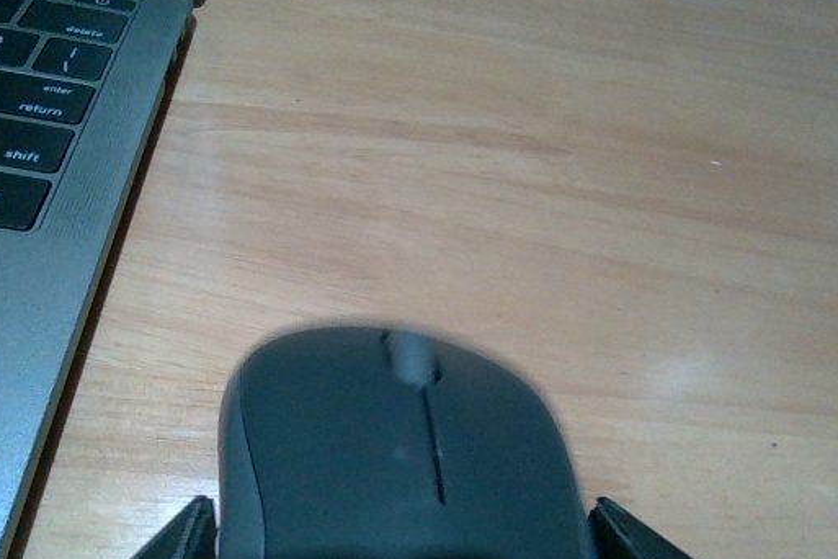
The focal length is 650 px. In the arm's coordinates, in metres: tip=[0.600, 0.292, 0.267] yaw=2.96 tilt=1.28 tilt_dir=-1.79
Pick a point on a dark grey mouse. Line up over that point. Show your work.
Dark grey mouse: pixel (401, 517)
Going straight down, the gripper lands at: (394, 523)
Error right in the image ≈ -0.002 m
Error up in the image ≈ -0.007 m
Image right, in the arm's axes = (cos(yaw), sin(yaw)) = (cos(2.96), sin(2.96)) = (-0.984, 0.181)
Image up, in the arm's axes = (-sin(yaw), cos(yaw)) = (-0.181, -0.984)
Move = error right * image right + error up * image up = -0.002 * (-0.984, 0.181) + (-0.007) * (-0.181, -0.984) = (0.003, 0.007) m
Goal = tip + move = (0.600, 0.292) + (0.003, 0.007) = (0.603, 0.299) m
Distance to move = sqrt(0.003^2 + 0.007^2) = 0.008 m
Lined up before moving (within 0.02 m)? 0.008 < 0.02, so yes
